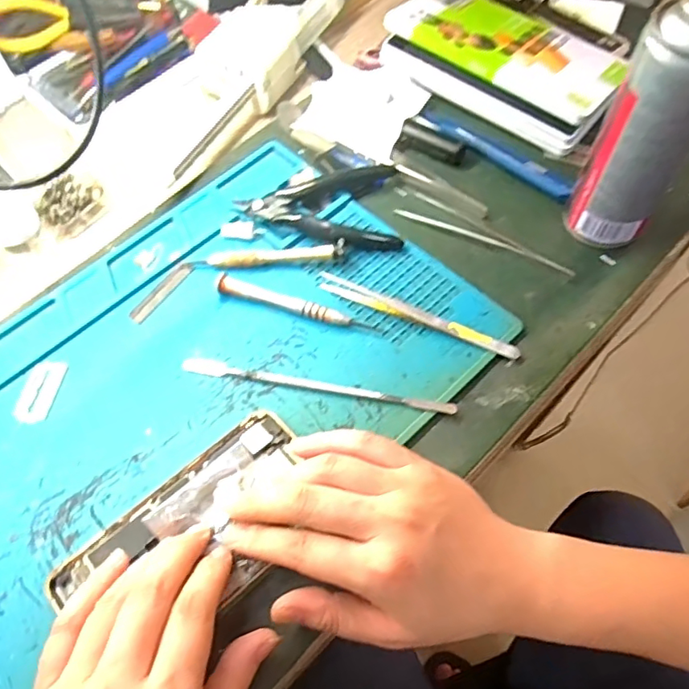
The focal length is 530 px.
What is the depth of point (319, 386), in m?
0.33
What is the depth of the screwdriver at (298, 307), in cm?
35.3
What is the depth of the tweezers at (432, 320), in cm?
34.6
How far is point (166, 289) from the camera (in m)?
0.37
